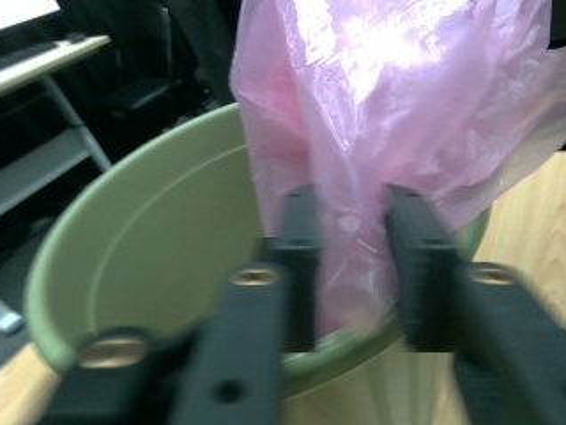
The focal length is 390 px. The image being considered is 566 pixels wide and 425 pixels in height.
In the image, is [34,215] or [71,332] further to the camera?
[34,215]

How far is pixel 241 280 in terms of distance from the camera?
75mm

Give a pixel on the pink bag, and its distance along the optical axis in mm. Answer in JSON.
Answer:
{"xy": [388, 98], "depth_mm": 109}

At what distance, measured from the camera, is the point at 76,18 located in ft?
6.536

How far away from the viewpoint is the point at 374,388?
0.420 feet

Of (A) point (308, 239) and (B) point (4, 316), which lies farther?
(B) point (4, 316)

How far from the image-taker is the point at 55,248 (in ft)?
0.652

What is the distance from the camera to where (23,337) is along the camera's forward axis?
1481 millimetres

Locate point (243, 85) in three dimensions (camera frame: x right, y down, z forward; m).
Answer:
(-0.017, -0.054, 0.167)

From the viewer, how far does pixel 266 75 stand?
0.159m

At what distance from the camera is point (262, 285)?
0.072 m

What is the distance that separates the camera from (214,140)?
0.925 feet

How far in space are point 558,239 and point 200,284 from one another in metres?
0.326

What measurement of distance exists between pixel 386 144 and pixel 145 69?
2.415 meters

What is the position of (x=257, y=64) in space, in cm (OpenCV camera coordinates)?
(-1.0, -6.2, 16.2)

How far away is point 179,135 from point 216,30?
127.5 cm

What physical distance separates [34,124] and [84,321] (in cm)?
208.7

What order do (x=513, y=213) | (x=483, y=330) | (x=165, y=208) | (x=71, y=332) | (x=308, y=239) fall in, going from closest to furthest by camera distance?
(x=483, y=330) < (x=308, y=239) < (x=71, y=332) < (x=165, y=208) < (x=513, y=213)
